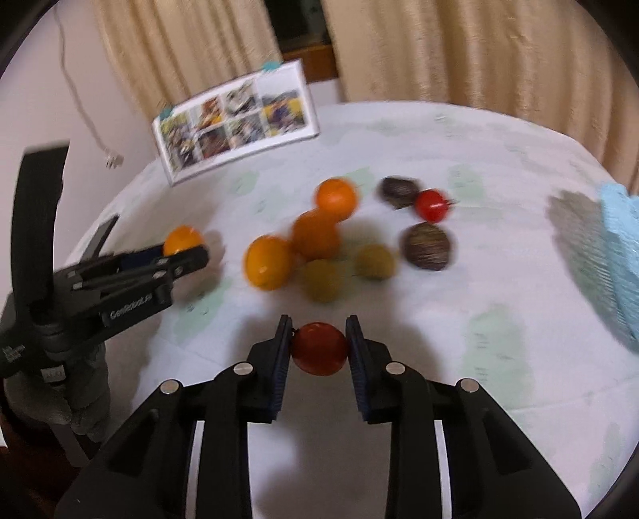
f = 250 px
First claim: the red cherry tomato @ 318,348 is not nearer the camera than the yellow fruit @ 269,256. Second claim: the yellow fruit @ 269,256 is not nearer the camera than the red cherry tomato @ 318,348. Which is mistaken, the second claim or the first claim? the first claim
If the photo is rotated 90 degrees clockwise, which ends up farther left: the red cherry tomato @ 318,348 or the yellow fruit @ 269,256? the red cherry tomato
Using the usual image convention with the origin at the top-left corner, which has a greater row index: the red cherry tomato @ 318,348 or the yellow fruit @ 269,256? the red cherry tomato
